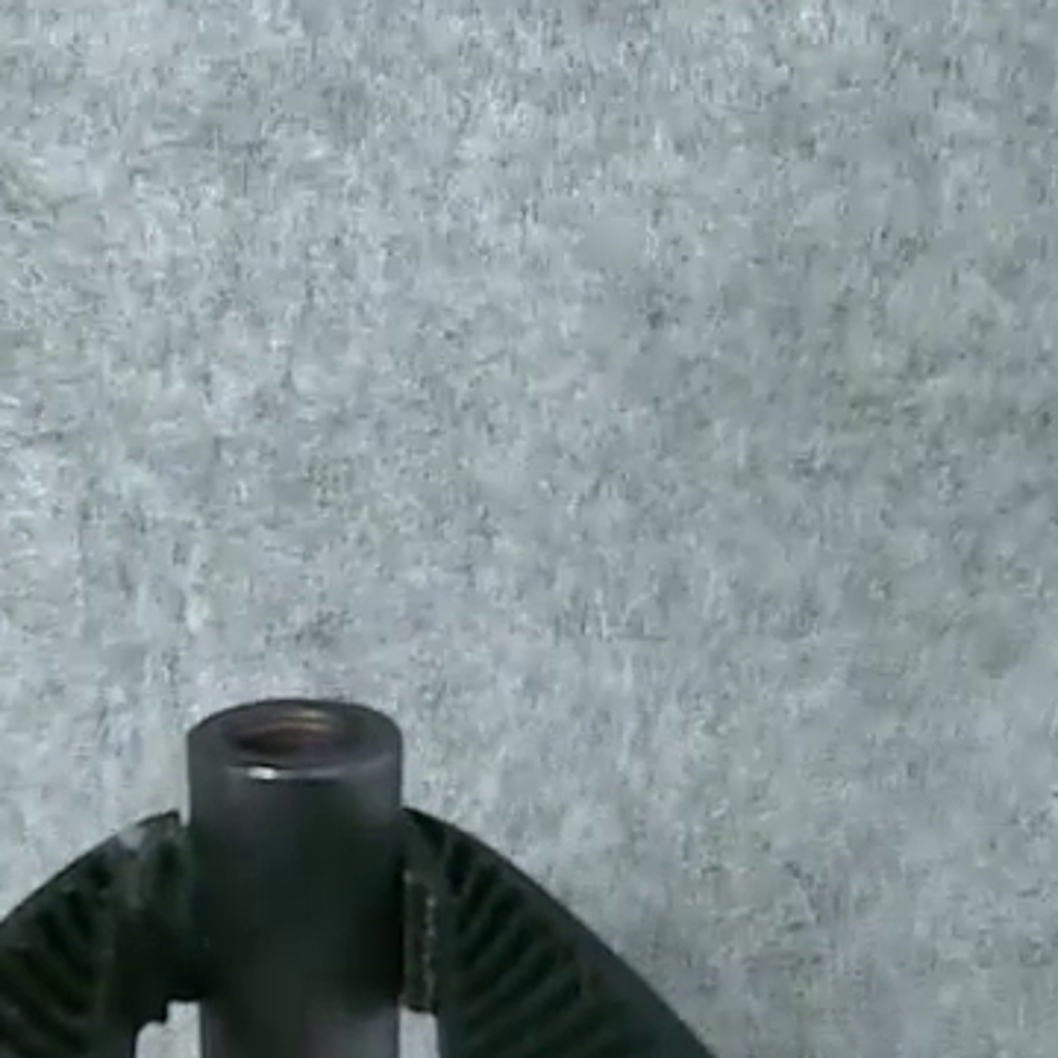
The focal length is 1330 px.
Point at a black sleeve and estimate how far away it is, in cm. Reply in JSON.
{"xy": [292, 921], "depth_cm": 12.5}
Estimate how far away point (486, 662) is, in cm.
22.5
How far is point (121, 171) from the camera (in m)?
0.201
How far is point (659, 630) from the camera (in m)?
0.227
